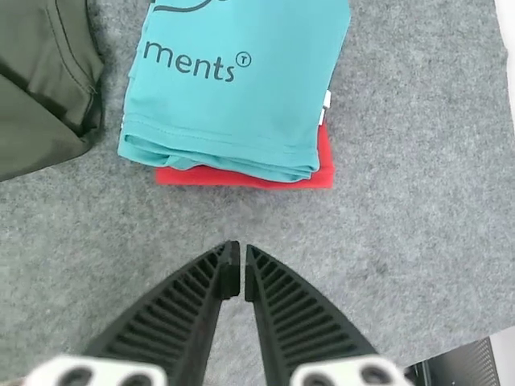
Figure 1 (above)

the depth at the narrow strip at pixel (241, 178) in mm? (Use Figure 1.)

277 mm

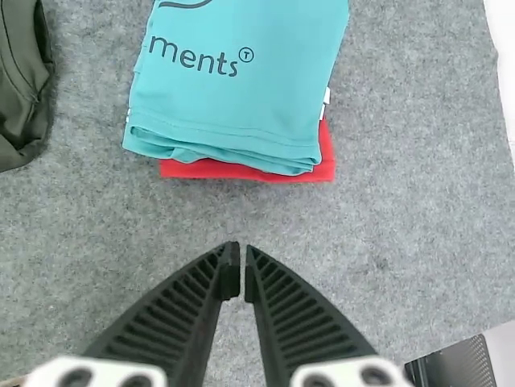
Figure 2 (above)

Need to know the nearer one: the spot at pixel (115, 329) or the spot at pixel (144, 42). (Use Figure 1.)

The spot at pixel (115, 329)

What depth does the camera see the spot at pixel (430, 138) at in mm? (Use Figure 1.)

367 mm

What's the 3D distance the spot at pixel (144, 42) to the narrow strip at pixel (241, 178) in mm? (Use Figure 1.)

117 mm

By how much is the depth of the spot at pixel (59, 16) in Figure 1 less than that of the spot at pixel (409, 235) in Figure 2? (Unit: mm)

96 mm

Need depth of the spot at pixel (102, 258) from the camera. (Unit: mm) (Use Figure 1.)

278 mm

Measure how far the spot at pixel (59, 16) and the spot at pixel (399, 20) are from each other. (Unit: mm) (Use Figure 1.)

300 mm

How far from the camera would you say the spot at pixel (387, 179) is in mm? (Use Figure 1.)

351 mm

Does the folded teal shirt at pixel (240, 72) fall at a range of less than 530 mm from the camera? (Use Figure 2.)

Yes

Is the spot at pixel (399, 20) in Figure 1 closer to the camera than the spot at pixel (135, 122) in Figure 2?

No

